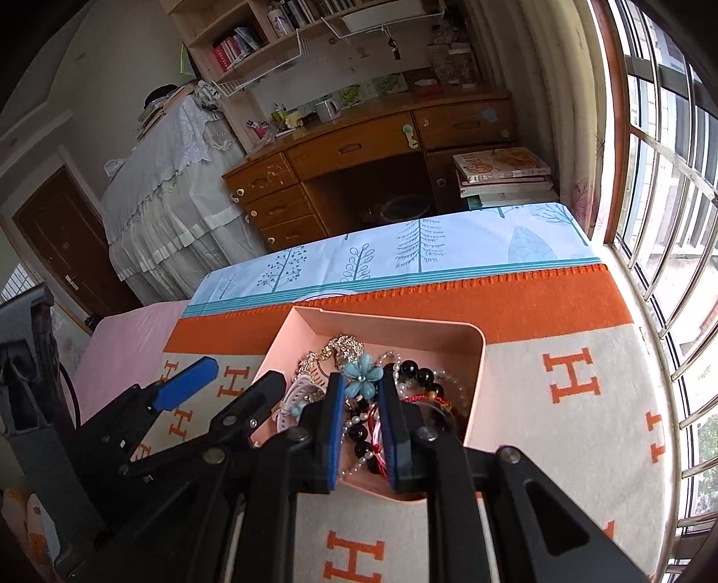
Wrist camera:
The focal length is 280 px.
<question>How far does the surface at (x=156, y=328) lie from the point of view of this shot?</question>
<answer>74.5 cm</answer>
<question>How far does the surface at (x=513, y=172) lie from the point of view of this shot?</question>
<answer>54.4 cm</answer>
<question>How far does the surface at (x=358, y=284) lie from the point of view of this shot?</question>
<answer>32.3 cm</answer>
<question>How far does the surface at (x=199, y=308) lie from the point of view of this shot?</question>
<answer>44.2 cm</answer>
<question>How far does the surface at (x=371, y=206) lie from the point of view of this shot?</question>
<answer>131.4 cm</answer>
